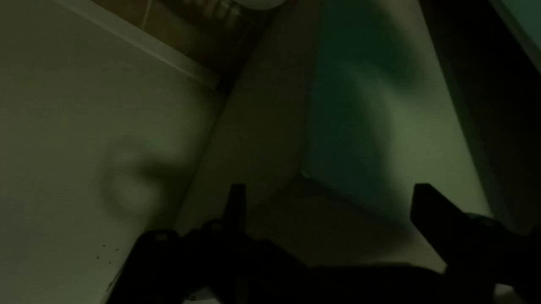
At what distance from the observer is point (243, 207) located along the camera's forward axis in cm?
13.6
